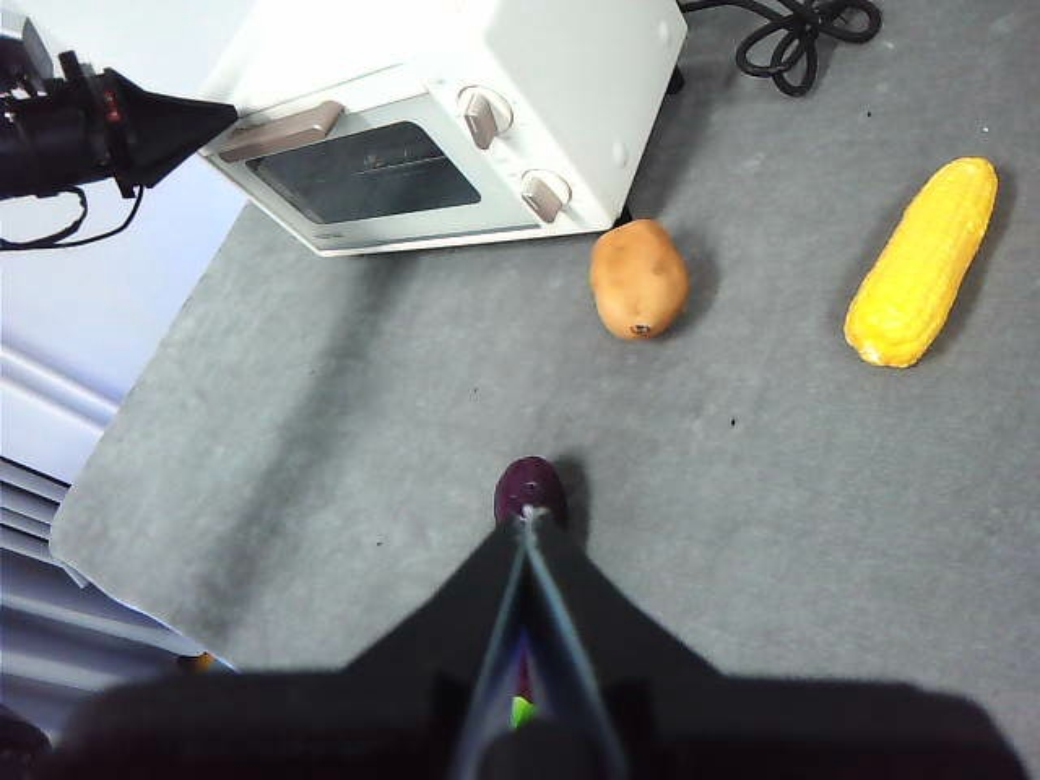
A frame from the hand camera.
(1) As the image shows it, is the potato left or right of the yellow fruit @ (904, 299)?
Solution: left
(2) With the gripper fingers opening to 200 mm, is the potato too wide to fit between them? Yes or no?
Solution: no
